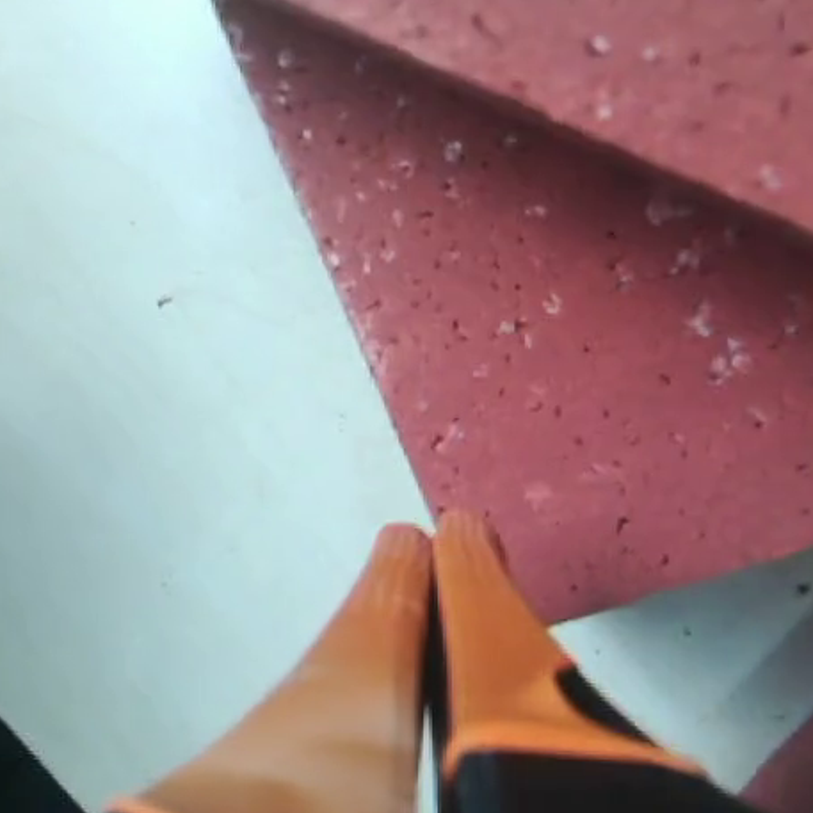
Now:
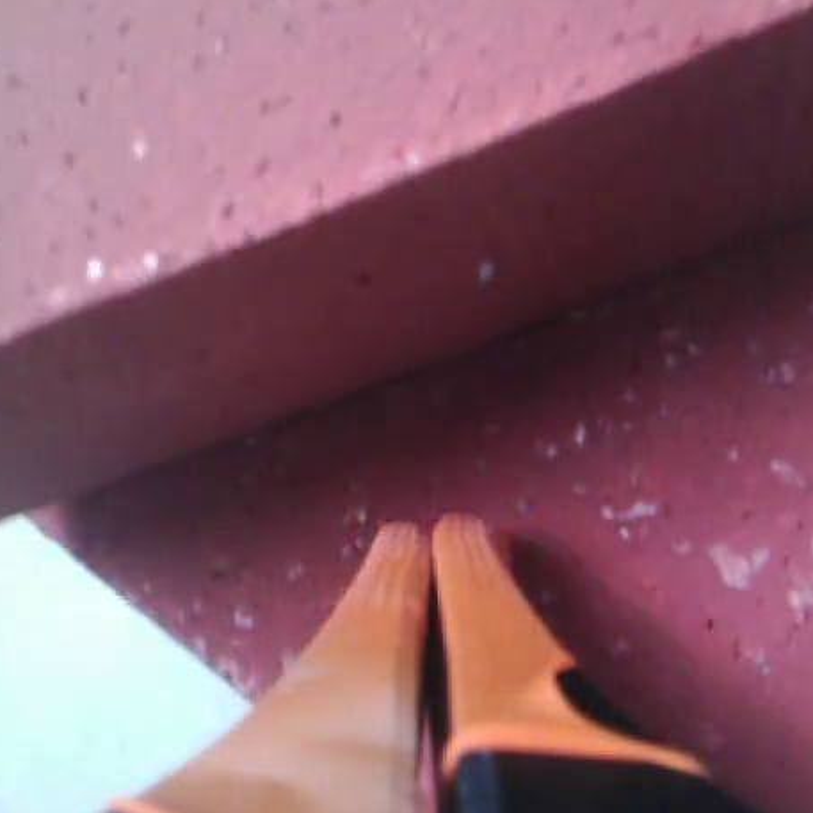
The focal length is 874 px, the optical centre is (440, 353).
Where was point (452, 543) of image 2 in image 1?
moved
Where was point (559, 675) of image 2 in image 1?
on the gripper
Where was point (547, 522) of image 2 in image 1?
out of view
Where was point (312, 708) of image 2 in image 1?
on the gripper
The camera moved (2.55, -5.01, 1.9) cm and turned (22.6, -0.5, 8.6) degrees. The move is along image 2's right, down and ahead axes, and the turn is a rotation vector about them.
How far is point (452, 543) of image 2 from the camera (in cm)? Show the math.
In image 1: it moved, so can't triangulate
Estimated depth ~ 10.7 cm
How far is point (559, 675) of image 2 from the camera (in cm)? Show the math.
In image 1: it moves with the camera, so can't triangulate
Estimated depth ~ 8.0 cm
